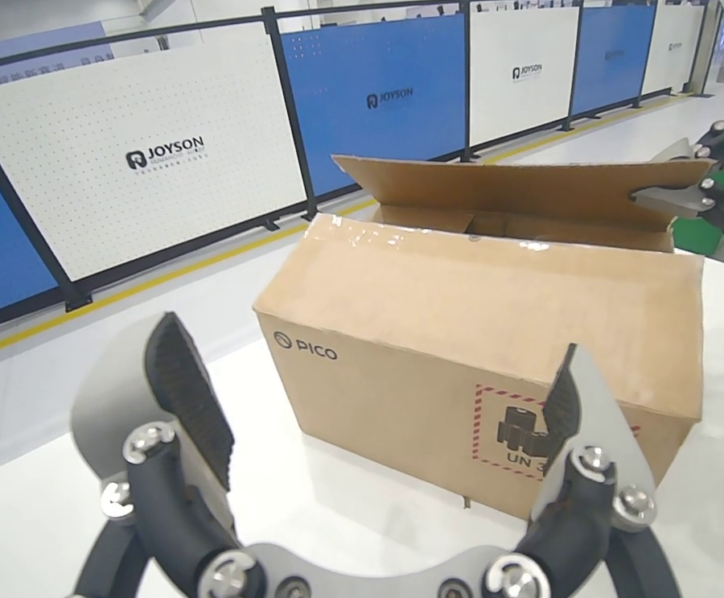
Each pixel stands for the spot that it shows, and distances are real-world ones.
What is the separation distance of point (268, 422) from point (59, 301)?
230.6 centimetres

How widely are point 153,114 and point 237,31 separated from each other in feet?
2.041

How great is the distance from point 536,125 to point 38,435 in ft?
13.061

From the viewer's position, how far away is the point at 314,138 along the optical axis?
2516mm

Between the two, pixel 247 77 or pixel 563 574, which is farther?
pixel 247 77

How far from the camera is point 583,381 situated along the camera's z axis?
0.101 m

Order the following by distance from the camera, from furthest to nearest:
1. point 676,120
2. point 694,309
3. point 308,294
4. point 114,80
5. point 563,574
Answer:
point 676,120
point 114,80
point 308,294
point 694,309
point 563,574

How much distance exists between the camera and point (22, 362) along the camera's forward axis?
1.751 m

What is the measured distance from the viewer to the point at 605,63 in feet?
11.486

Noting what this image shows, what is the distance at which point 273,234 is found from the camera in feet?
8.644

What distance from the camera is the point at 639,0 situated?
3.376m

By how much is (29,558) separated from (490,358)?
44.1 cm

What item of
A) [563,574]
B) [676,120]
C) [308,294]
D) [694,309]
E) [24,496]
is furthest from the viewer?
[676,120]

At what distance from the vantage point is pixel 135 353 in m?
0.093

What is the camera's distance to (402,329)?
0.852 feet

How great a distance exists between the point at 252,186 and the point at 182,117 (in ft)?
1.726

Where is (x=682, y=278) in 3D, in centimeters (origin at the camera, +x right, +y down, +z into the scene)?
(20.1, -1.4, 23.0)

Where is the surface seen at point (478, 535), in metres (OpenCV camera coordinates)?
(0.094, 0.193, 0.294)

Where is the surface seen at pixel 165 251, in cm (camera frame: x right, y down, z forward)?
(-118.3, -28.7, 234.0)

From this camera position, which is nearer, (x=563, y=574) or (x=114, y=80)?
(x=563, y=574)

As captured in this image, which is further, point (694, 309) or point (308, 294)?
point (308, 294)

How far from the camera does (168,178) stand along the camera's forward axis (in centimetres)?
219.8

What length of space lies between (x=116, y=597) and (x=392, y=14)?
10.159ft
